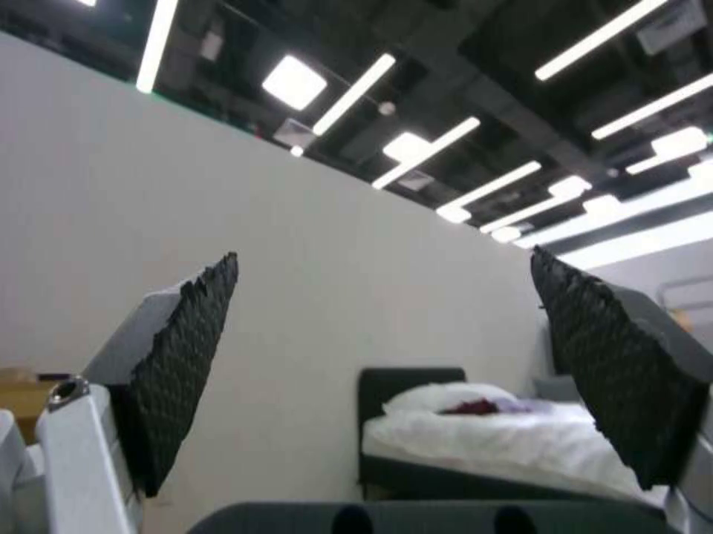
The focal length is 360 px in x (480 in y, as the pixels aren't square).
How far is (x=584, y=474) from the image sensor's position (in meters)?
1.561

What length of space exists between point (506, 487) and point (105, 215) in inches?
94.62

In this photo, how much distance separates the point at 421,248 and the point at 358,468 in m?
1.664

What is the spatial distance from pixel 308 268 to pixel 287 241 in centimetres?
21.9

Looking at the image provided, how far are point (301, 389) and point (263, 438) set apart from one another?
1.167 ft

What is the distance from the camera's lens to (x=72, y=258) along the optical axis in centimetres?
188.5

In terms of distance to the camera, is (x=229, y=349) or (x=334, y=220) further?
(x=334, y=220)

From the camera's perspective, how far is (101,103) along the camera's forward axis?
2.103 m

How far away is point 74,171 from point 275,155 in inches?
47.48

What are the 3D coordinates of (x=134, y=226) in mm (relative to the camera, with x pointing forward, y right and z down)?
(2084, -1280, -176)

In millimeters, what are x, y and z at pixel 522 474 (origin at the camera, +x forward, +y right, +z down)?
(1782, 813, 767)

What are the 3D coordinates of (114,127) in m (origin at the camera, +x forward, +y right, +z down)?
(2.118, -1.425, -0.616)

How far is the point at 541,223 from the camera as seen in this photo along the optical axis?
302.98 inches

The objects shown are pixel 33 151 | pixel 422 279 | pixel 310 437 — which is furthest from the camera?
pixel 422 279

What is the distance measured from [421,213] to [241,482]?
2347 mm

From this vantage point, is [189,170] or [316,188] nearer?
[189,170]

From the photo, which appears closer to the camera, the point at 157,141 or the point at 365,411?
the point at 157,141

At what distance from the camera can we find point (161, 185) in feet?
7.265

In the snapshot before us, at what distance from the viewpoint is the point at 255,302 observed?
96.45 inches

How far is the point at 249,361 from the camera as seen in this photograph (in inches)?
93.14

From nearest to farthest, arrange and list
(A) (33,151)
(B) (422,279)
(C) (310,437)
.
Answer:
(A) (33,151) < (C) (310,437) < (B) (422,279)

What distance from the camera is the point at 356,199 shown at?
3193 millimetres

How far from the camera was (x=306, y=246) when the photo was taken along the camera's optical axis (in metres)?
2.776
